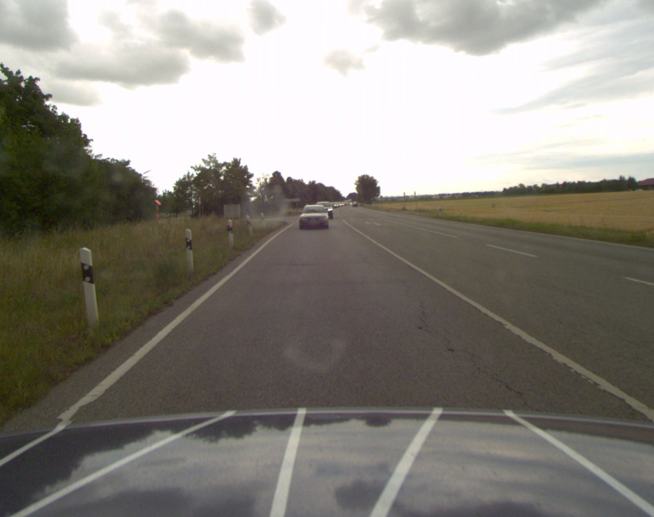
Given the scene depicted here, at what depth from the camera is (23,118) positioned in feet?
84.7

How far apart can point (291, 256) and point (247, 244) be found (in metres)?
3.01

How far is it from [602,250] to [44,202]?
22.4 m

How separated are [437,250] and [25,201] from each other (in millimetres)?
17829

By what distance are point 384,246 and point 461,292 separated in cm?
732

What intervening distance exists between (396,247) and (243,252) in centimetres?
532

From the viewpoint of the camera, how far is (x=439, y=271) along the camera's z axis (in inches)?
378

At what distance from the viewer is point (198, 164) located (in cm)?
5811

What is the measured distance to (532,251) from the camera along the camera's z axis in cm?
1256

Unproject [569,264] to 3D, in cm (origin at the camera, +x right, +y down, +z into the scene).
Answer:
(596, 8, 1046)

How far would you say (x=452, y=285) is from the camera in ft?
26.3

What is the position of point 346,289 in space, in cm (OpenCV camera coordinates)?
(34, 56, 778)

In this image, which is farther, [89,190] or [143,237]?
[89,190]

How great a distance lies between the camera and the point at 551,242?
1527 cm

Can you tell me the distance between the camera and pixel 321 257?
12.4 m

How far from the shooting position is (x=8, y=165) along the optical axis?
620 inches

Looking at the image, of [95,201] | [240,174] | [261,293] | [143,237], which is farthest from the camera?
[240,174]

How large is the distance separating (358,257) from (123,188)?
21302mm

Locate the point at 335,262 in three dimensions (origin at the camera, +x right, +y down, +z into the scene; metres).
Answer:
(0.21, 0.06, 11.21)

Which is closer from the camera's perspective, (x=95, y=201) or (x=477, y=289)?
(x=477, y=289)

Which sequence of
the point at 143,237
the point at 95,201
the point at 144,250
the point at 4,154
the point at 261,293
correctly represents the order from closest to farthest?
the point at 261,293, the point at 144,250, the point at 143,237, the point at 4,154, the point at 95,201

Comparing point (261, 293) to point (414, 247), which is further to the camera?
point (414, 247)

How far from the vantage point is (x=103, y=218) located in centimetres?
2376
